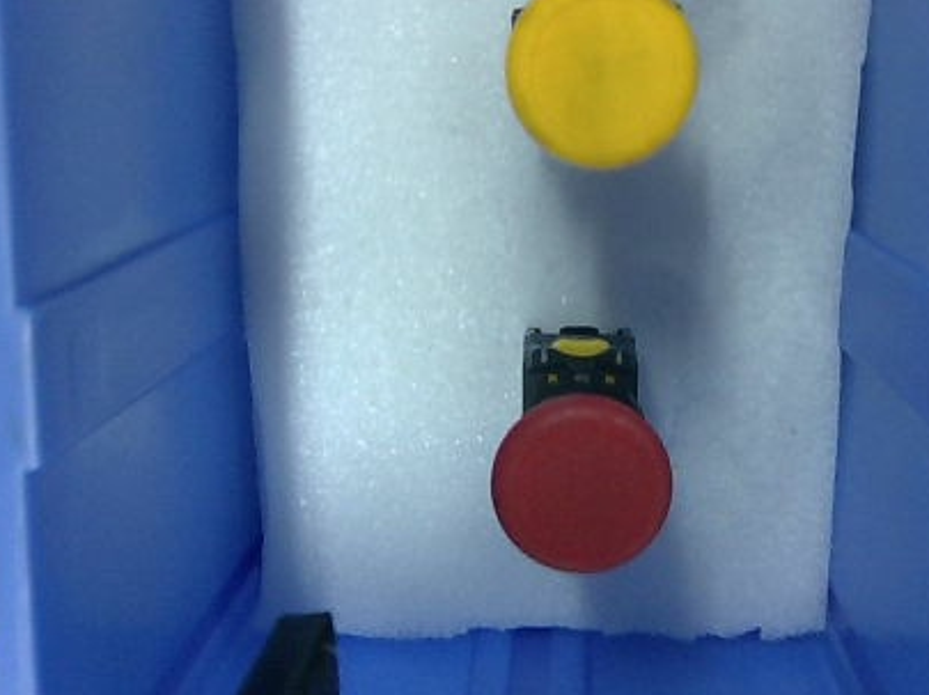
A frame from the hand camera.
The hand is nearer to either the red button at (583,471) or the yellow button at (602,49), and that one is the red button.
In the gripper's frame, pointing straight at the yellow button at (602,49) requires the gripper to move up.
